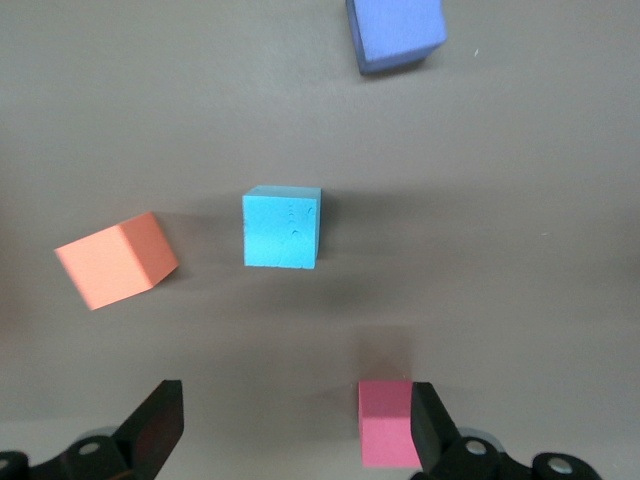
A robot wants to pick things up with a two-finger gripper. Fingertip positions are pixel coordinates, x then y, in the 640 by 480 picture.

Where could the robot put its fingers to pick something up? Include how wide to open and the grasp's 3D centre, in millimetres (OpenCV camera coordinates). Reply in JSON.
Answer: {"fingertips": [[107, 216], [139, 296]], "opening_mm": 78, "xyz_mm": [-181, 12, 350]}

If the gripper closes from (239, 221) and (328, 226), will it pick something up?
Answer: Yes

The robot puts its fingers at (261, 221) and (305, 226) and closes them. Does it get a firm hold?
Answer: No

